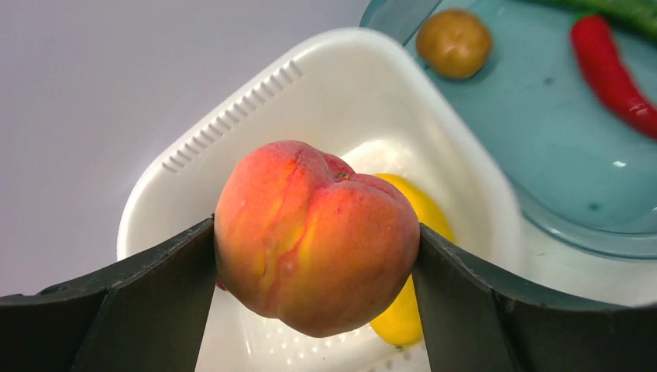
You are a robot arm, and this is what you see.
To line up the gripper with the long red pepper located at (603, 69), which way, left or right, should the gripper be moved in the camera's view? Right.
Measuring the gap starting at the gripper and ending at the long red pepper located at (603, 69), which direction would the ruler point, from the camera's view, right or left? Right.
In an unaltered print of this photo, which half, left or right, should you tell a friend to check for the part of the translucent teal tray located at (576, 159)? Right.
